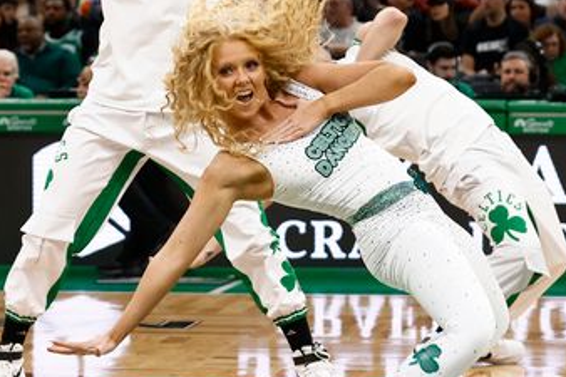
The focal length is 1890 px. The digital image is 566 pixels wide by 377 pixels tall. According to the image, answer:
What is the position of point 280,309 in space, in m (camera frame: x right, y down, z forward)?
(-0.01, 0.46, 7.18)

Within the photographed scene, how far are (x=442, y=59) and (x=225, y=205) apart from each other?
23.9ft

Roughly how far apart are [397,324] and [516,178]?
2.18m

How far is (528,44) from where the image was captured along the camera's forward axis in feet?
41.5

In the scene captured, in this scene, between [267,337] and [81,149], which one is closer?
[81,149]

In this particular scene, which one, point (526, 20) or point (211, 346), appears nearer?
point (211, 346)

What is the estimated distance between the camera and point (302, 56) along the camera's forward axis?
18.9ft

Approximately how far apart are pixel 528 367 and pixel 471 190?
1.04 metres

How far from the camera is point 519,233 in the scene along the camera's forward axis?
24.0 feet

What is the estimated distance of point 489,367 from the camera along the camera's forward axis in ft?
26.9

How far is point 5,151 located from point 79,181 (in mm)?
5246

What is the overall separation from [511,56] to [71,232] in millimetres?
5696

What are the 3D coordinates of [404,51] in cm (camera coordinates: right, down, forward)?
(87, -99, 1358)

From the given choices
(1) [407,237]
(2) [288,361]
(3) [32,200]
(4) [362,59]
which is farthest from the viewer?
(3) [32,200]

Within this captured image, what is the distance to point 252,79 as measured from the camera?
5.62m

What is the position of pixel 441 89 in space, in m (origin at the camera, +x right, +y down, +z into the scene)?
(0.65, -0.41, 7.79)

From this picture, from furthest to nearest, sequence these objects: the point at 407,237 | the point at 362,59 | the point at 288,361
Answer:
the point at 288,361
the point at 362,59
the point at 407,237

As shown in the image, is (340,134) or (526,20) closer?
(340,134)

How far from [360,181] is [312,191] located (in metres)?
0.15

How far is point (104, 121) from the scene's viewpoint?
6.99 m

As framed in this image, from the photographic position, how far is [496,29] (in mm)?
13770

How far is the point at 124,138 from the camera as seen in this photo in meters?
6.98

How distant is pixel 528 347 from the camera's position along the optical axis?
29.0 ft
